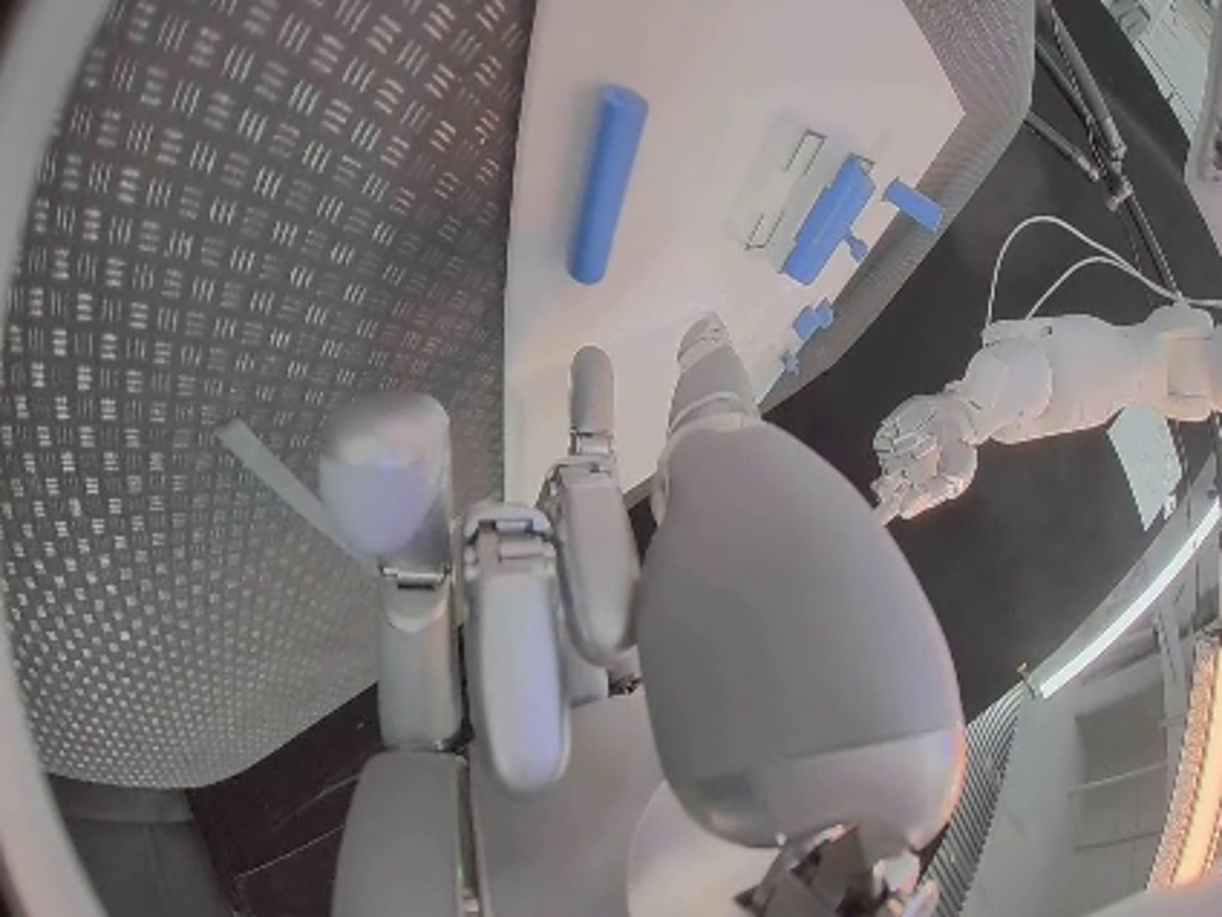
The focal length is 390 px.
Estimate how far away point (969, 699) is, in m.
0.94
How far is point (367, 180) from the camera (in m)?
0.07
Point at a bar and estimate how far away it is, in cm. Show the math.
Pixel: (606, 183)
Edge pixels: (587, 284), (625, 91)
Span in the image = sqrt((625 - 587)^2 + (284 - 91)^2) = 197 px
True span ≈ 5.0 cm
Depth = focal length * true span / span in the image = 390 * 5.0 / 197 = 9.9 cm
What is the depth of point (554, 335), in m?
0.15
